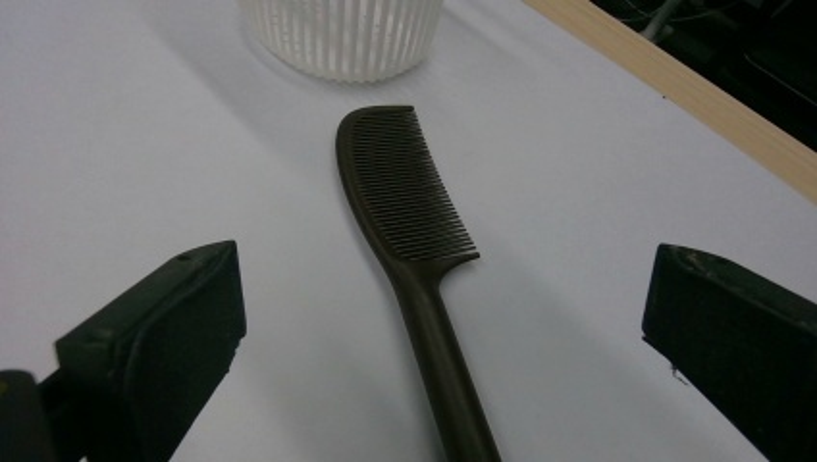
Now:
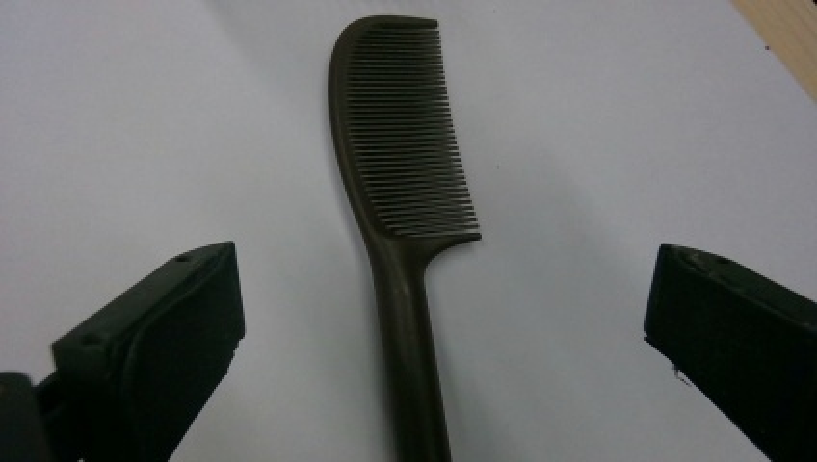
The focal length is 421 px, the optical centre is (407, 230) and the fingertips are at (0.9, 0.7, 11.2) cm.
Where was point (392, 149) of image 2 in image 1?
[394, 197]
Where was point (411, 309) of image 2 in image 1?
[433, 314]
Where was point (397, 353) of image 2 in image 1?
[427, 350]
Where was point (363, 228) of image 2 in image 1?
[380, 257]
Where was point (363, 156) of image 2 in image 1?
[372, 204]
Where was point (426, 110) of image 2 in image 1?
[417, 168]
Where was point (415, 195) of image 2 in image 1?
[419, 229]
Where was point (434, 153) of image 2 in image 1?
[429, 197]
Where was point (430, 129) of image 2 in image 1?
[422, 181]
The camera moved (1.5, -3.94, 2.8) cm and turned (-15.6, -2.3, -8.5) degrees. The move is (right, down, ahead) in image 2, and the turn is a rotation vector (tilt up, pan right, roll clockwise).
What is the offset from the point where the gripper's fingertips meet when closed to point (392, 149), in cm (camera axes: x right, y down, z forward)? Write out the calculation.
Match in image 1: (394, 197)
Lens distortion: small
Corrected for the turn = (394, 197) rotated by (15.6, 2.3, 8.5) degrees = (425, 76)
Disparity in y = 76 - 149 = -73 px
Pixels from centre = 76 - 230 = -154 px
Depth = (focal length · move down - pixels from centre · move ahead) / disparity = (421 · (-3.94) - (-154) · 2.8) / (-73) = (-1658.74 - (-431.2)) / (-73) = -1227.54 / (-73) = 16.8 cm
Right of the camera = (x - centre x) · depth / focal length = (392 - 407) · 16.8 / 421 = -0.6 cm
Down from the camera = (y - centre y) · depth / focal length = (149 - 230) · 16.8 / 421 = -3.2 cm
From the fingertips = (right, down, depth) - fingertips = (-0.6, -3.2, 16.8) - (0.9, 0.7, 11.2) = (-1.5, -3.9, 5.6) cm
Between the fingers? no
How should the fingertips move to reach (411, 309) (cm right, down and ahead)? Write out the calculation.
Match in image 1: (433, 314)
Lens distortion: small
Corrected for the turn = (433, 314) rotated by (15.6, 2.3, 8.5) degrees = (445, 203)
Disparity in y = 203 - 309 = -106 px
Pixels from centre = 203 - 230 = -27 px
Depth = (focal length · move down - pixels from centre · move ahead) / disparity = (421 · (-3.94) - (-27) · 2.8) / (-106) = (-1658.74 - (-75.6)) / (-106) = -1583.14 / (-106) = 14.9 cm
Right of the camera = (x - centre x) · depth / focal length = (411 - 407) · 14.9 / 421 = 0.1 cm
Down from the camera = (y - centre y) · depth / focal length = (309 - 230) · 14.9 / 421 = 2.8 cm
From the fingertips = (right, down, depth) - fingertips = (0.1, 2.8, 14.9) - (0.9, 0.7, 11.2) = (-0.8, 2.1, 3.7) cm
Between the fingers? no
